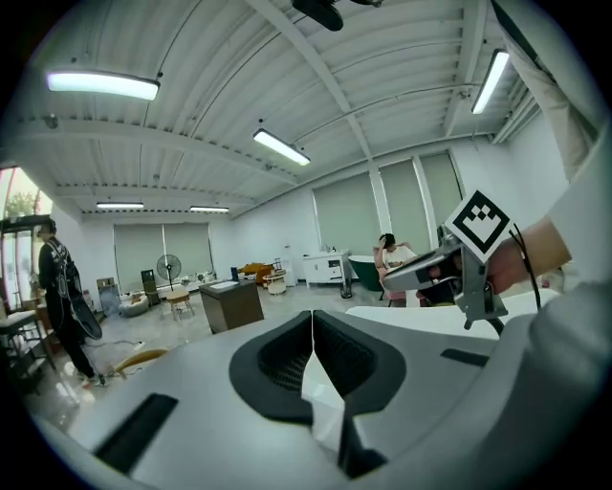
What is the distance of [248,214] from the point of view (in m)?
4.970

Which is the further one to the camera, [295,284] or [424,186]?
[295,284]

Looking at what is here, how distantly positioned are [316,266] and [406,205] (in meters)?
2.397

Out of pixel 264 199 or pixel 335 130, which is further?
pixel 264 199

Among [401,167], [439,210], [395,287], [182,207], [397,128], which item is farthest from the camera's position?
[182,207]

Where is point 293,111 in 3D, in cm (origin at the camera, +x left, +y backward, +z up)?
(20.0, -154.2, 179.1)

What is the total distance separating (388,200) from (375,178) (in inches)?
22.85

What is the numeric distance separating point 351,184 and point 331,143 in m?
1.175

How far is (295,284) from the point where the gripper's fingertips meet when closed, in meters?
3.882

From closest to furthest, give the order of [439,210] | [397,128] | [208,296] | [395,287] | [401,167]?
[395,287]
[208,296]
[397,128]
[439,210]
[401,167]

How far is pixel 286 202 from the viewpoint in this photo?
4.166 metres

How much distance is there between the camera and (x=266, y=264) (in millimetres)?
4700

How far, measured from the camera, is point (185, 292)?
8.257 feet

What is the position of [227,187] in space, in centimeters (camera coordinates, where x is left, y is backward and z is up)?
(211.5, -335.4, 149.0)

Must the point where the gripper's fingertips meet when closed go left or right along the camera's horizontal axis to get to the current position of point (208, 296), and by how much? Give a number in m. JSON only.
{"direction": "left", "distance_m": 1.189}

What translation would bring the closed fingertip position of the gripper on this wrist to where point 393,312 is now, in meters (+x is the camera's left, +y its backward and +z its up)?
(-0.565, -0.723, -0.407)

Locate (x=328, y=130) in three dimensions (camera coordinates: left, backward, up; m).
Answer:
(-0.340, -2.023, 1.880)

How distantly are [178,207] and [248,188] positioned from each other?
2.330 meters

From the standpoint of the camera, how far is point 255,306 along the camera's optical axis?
158.5 centimetres

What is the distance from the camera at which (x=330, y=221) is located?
359.9 centimetres

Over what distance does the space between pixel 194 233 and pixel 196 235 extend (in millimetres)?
116

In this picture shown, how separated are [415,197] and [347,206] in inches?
60.53

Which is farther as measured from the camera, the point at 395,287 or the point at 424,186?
the point at 424,186

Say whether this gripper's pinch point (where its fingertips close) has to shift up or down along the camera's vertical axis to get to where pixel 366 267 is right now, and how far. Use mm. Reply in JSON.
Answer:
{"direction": "down", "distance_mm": 368}

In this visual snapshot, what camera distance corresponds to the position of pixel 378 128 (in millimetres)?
1999

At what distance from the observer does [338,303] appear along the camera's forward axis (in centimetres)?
233.8

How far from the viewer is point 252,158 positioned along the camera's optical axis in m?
2.452
